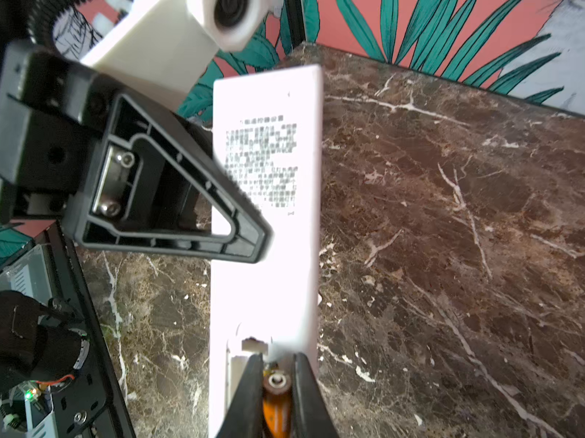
* **depth of the orange battery located at <274, 402>:** 3.1 inches.
